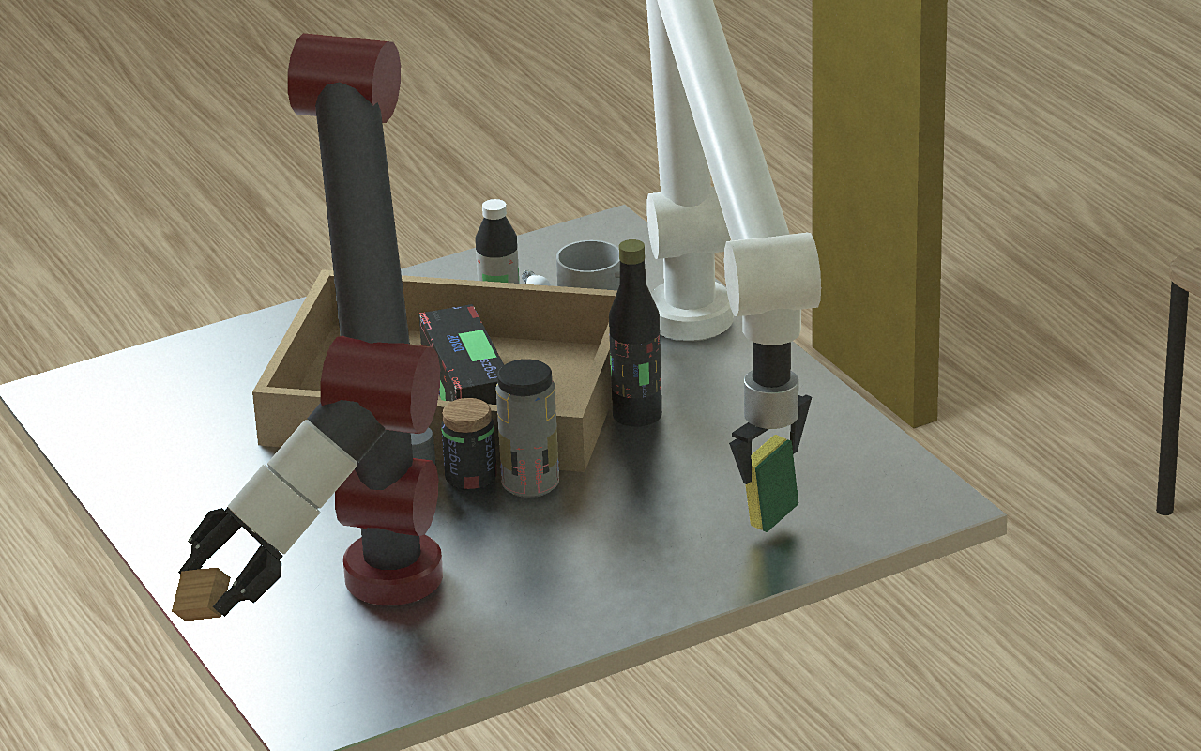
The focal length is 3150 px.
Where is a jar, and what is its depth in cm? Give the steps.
Position in the image: (468, 444)
Endpoints: (465, 398), (471, 489)
Size in the image = √((471 - 465)² + (489 - 398)²) = 91 px
Actual size ≈ 10.6 cm
Distance from the camera = focal length · actual size / size in the image = 3150 · 10.6 / 91 = 366.9 cm
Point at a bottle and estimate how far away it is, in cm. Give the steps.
Position in the image: (634, 343)
Endpoints: (609, 334), (659, 332)
Size in the image = √((659 - 609)² + (334 - 332)²) = 50 px
Actual size ≈ 5.9 cm
Distance from the camera = focal length · actual size / size in the image = 3150 · 5.9 / 50 = 371.7 cm
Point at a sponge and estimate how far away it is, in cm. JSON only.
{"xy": [771, 483], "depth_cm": 352.5}
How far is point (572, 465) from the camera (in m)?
3.695
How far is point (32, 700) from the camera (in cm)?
481.7
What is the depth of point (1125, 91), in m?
6.485
